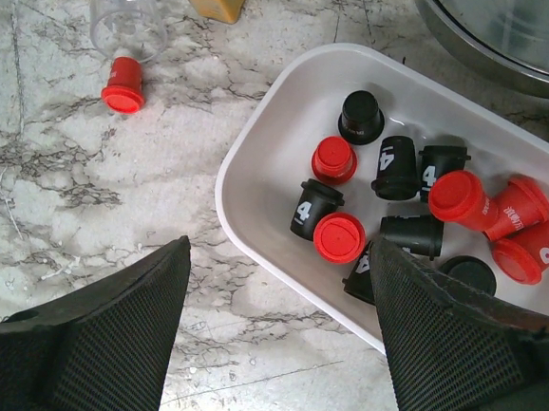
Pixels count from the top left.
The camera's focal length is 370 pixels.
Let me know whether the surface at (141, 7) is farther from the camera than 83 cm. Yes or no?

No

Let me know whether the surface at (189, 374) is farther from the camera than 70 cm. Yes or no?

No

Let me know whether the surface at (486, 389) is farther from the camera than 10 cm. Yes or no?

No

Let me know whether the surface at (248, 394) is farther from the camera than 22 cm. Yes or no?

Yes

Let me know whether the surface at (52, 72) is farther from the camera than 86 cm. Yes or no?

No

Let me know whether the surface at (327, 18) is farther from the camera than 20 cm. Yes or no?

Yes

